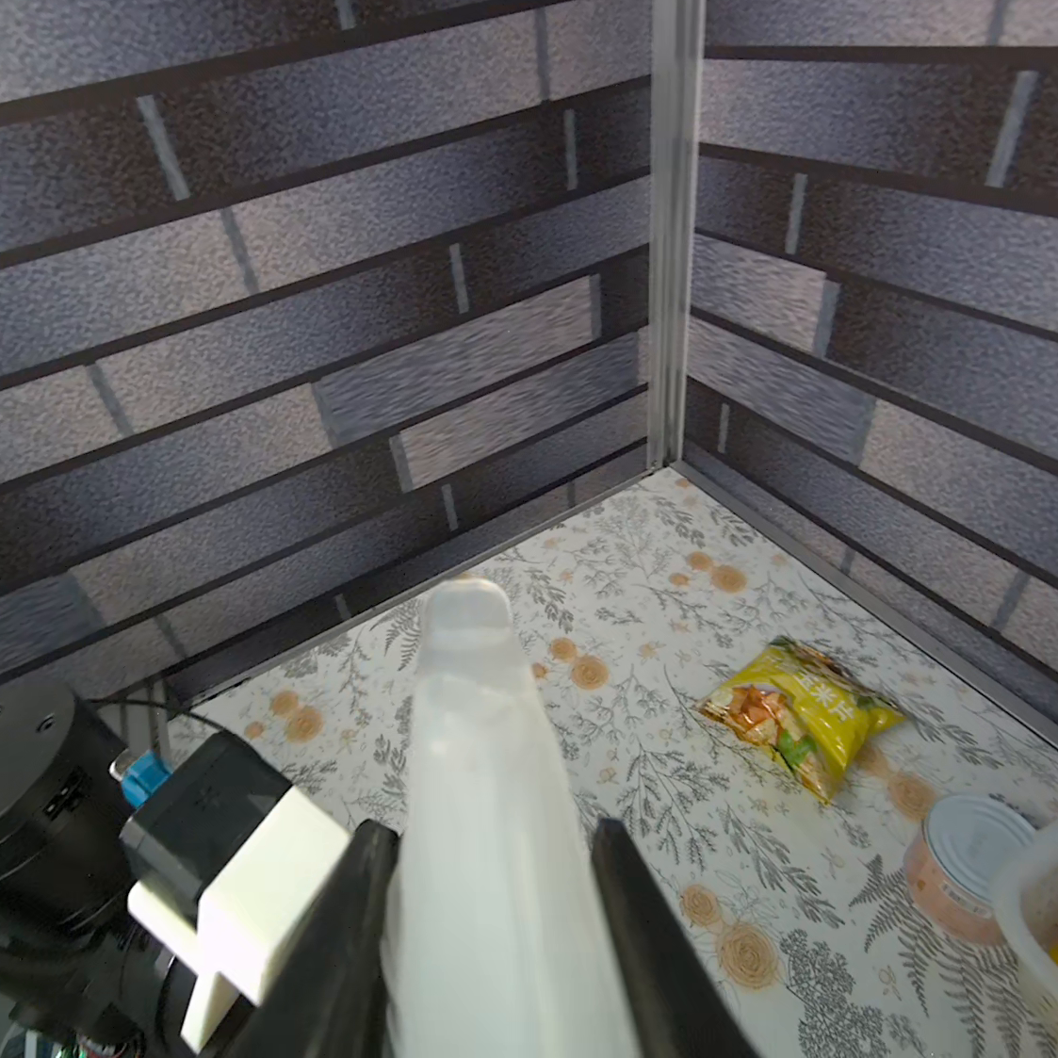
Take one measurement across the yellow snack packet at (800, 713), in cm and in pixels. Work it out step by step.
True size ≈ 10.1 cm
Opposite edges: (772, 751), (838, 665)
Apparent size = √((838 - 772)² + (751 - 665)²) = 108 px
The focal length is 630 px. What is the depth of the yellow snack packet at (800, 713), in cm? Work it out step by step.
Depth = focal length × true size / apparent size = 630 × 10.1 / 108 = 58.9 cm
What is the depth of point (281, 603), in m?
0.768
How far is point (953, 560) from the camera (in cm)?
61.8
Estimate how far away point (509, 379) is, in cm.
77.1
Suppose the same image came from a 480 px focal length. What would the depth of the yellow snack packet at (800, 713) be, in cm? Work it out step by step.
Depth = focal length × true size / apparent size = 480 × 10.1 / 108 = 44.9 cm
